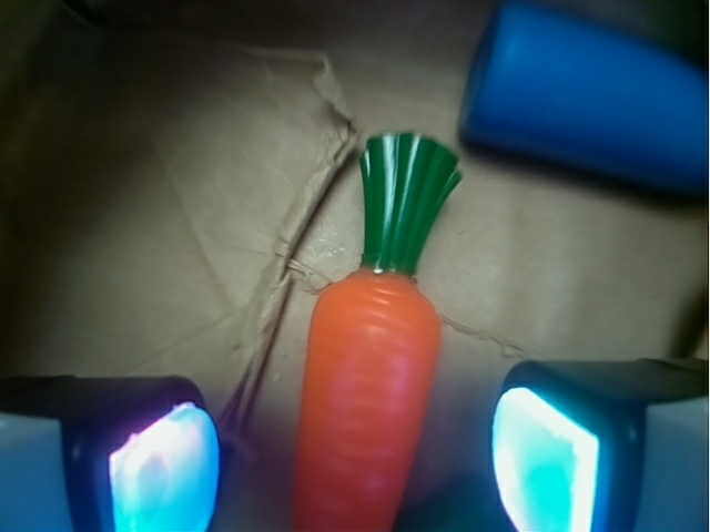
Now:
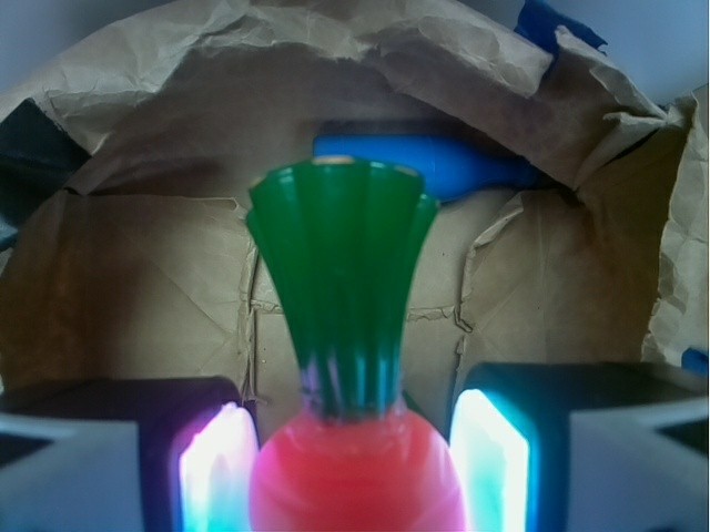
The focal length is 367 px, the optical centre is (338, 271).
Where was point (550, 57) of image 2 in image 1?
out of view
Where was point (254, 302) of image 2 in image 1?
[295, 264]
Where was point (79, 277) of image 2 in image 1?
[44, 143]
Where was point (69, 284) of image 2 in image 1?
[26, 147]
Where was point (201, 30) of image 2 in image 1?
out of view
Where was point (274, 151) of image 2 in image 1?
[413, 24]
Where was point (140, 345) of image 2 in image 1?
[88, 277]
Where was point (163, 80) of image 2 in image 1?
out of view
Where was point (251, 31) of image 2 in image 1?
out of view
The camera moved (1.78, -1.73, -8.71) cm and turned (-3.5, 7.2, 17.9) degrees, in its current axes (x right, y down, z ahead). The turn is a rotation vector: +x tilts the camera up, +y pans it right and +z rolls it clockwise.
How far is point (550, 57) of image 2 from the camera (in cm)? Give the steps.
Match in image 1: out of view, so can't triangulate
Depth ≈ 9.0 cm
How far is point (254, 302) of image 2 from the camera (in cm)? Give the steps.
Match in image 1: (295, 264)
Lens distortion: small
With the camera's turn undone = (295, 264) rotated by (3.5, -7.2, -17.9) degrees = (244, 263)
Disparity in y = 263 − 302 = -39 px
Pixels from centre = 263 − 271 = -8 px
Depth = (focal length × move down − pixels from centre × move ahead) ÷ disparity = (367 × (-1.73) − (-8) × (-8.71)) ÷ (-39) = (-634.91 − 69.68) ÷ (-39) = -704.59 ÷ (-39) = 18.1 cm
